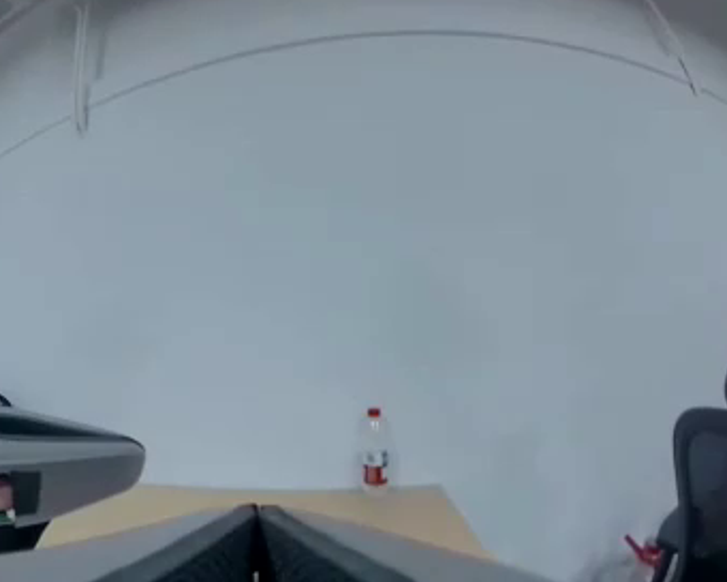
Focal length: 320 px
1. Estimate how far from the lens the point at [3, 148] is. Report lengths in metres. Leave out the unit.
0.813
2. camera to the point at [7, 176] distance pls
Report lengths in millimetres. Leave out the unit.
797
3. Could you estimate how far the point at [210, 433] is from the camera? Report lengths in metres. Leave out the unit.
0.761
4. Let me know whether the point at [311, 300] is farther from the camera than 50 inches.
no
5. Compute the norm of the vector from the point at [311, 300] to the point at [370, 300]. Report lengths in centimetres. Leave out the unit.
15.7
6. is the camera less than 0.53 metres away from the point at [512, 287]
no
